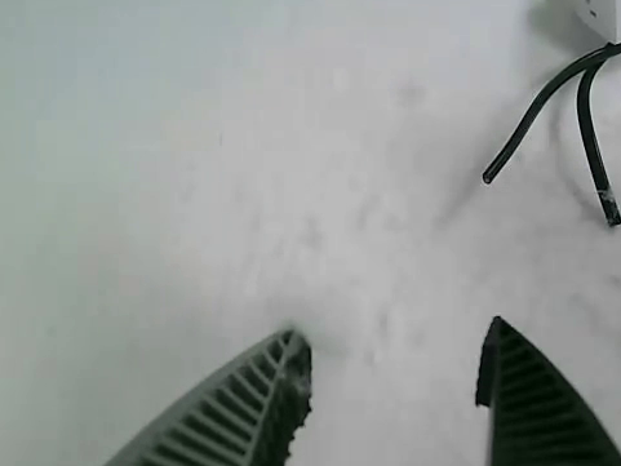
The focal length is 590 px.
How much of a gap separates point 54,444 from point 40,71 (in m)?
0.16

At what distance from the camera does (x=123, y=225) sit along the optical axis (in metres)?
0.23

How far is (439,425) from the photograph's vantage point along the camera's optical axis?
181mm

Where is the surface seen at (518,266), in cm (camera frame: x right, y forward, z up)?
(7.1, 19.8, -1.1)

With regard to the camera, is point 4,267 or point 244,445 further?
point 4,267

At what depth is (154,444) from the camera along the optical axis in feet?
0.30

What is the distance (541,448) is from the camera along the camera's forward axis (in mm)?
87

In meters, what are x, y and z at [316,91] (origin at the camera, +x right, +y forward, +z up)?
(0.003, 0.240, 0.058)

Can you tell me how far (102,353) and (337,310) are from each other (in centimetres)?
8.2

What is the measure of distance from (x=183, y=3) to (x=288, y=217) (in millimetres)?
121

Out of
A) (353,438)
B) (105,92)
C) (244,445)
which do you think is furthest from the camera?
(105,92)

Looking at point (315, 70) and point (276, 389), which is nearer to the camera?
point (276, 389)

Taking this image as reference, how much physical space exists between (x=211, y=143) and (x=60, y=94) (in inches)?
2.92

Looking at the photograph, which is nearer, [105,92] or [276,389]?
[276,389]

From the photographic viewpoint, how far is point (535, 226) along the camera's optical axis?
0.667 ft

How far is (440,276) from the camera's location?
0.20 m

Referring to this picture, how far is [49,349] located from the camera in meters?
0.21

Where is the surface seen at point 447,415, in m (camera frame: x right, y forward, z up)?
(0.043, 0.182, -0.057)

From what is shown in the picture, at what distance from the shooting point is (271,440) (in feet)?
0.33

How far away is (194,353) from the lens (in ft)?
0.66

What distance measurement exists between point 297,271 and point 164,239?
5.3 centimetres

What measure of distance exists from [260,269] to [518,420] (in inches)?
5.11

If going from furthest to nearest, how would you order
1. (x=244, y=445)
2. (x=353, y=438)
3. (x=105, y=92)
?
(x=105, y=92) → (x=353, y=438) → (x=244, y=445)
